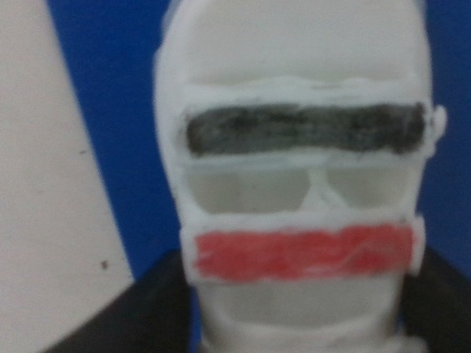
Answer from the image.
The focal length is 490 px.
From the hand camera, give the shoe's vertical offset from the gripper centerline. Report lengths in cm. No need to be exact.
up by 4 centimeters

